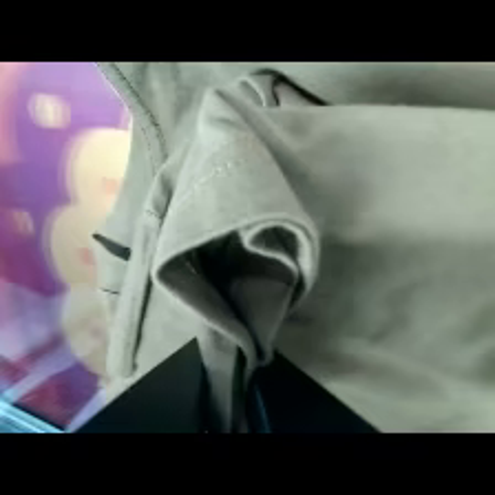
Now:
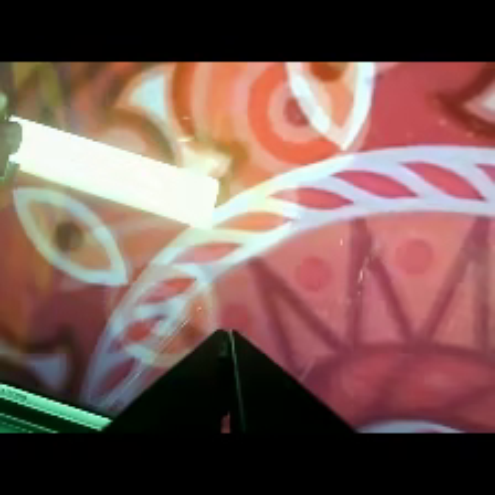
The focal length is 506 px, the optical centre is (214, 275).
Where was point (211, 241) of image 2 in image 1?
out of view
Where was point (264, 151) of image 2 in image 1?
out of view
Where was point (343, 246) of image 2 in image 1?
out of view
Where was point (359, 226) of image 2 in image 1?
out of view
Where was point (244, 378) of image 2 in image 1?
on the gripper
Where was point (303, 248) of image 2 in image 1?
out of view
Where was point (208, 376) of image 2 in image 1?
on the gripper
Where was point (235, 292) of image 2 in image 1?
out of view
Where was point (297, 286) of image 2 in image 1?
out of view
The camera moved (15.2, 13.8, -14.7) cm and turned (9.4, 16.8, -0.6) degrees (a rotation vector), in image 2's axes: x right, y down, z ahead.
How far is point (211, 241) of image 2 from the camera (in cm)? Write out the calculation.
Match in image 1: out of view, so can't triangulate
Estimated depth ≈ 36.5 cm
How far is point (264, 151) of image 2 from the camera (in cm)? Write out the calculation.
Match in image 1: out of view, so can't triangulate
Estimated depth ≈ 34.5 cm
